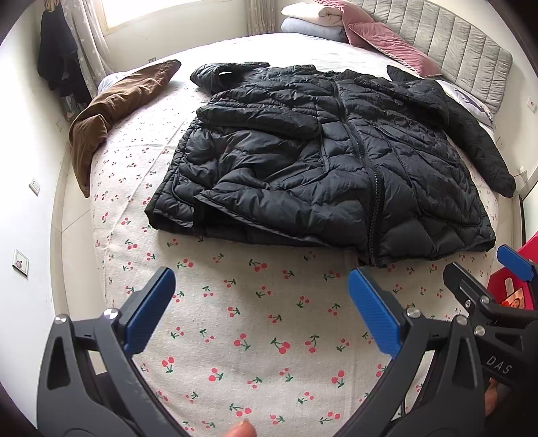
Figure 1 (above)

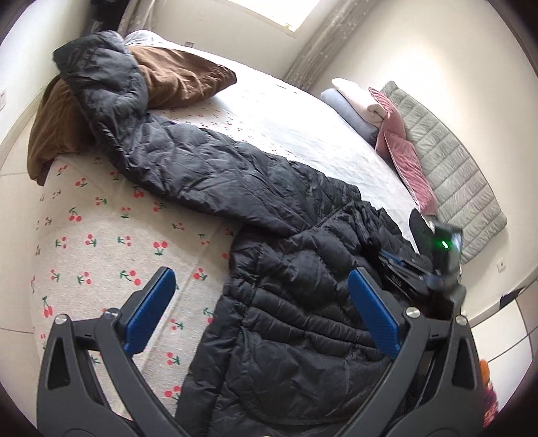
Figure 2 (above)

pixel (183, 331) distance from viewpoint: 144 millimetres
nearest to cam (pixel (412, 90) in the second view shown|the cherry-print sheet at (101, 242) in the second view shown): the cherry-print sheet at (101, 242) in the second view shown
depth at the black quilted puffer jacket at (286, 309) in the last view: 181 millimetres
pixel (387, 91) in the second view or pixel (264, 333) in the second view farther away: pixel (387, 91) in the second view
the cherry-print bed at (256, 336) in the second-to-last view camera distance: 162 millimetres
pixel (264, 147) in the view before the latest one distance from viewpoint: 252 millimetres
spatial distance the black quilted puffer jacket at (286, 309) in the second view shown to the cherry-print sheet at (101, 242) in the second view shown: 185 millimetres
